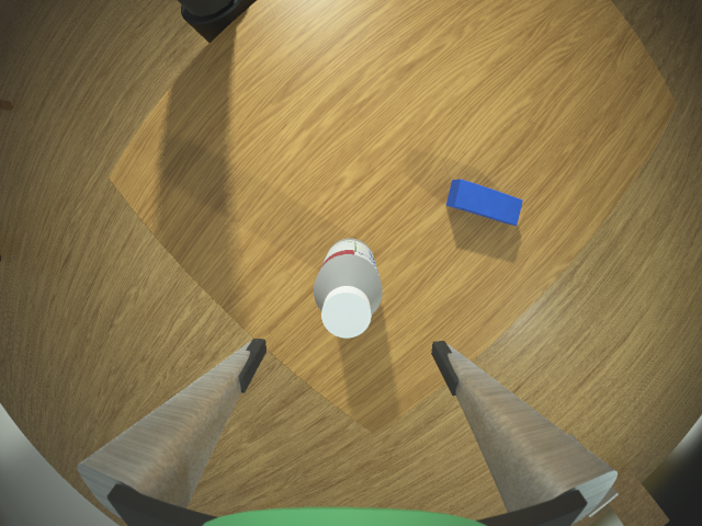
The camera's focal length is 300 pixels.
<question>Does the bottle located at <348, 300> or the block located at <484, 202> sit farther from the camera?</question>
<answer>block</answer>
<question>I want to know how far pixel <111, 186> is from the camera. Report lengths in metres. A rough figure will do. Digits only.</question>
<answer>1.10</answer>
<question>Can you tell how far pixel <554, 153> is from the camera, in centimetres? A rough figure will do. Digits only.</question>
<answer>30</answer>
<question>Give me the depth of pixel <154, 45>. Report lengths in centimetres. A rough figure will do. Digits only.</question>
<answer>95</answer>
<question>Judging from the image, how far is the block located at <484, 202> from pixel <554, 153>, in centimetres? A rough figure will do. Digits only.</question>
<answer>13</answer>
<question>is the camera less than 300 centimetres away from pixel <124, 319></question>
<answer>Yep</answer>
